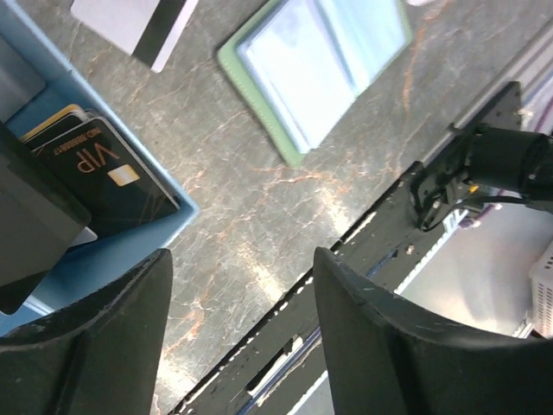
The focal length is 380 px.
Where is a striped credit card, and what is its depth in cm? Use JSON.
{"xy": [142, 25], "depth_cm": 20.4}
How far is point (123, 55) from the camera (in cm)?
20.3
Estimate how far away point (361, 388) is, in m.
0.09
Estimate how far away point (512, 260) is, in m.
0.59
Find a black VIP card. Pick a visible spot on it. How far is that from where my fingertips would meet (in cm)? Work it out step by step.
Where the fingertips would meet: pixel (241, 255), depth ≈ 14.9 cm
Black VIP card: pixel (88, 157), depth ≈ 15.1 cm
Ahead = object depth - fingertip depth = 15.1 - 14.9 = 0.2 cm
Right of the fingertips ≈ -6.2 cm
Down from the fingertips ≈ -3.9 cm
Total distance = √(ahead² + right² + down²) = √(0.2² + (-6.2)² + (-3.9)²) = 7.3 cm
